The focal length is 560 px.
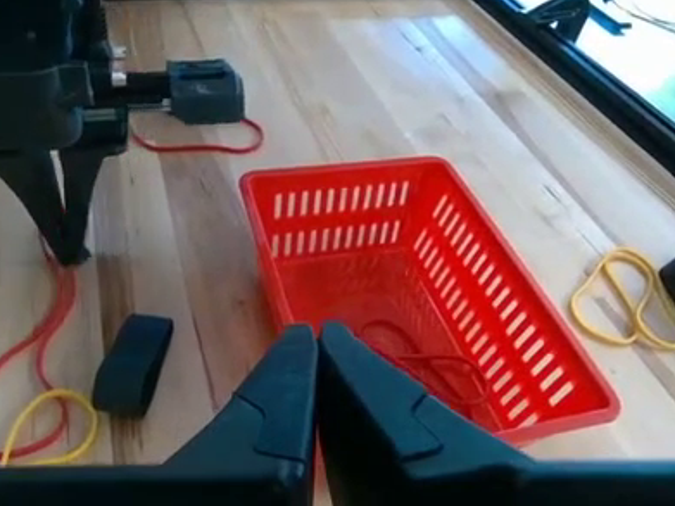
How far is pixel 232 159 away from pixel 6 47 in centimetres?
19.1

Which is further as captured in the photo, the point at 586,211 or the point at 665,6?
the point at 665,6

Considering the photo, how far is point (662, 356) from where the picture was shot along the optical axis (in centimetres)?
31.5

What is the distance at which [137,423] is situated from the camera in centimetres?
23.1

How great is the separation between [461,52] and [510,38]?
0.228 feet

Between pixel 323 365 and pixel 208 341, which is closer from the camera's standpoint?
pixel 323 365

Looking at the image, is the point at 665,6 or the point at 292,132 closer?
the point at 292,132

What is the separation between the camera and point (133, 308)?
271 mm

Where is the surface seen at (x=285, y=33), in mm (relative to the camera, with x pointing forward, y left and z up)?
(503, 48, 198)

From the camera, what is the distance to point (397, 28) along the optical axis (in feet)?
1.79

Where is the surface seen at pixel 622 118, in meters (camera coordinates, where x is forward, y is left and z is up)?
(0.475, -0.224, 0.107)

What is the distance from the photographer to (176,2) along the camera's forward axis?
515 mm

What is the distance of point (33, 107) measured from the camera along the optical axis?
0.599 feet

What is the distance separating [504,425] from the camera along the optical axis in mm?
260

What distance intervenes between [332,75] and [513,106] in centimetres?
14.9

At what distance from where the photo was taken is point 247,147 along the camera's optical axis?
378mm

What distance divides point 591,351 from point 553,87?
0.28 m
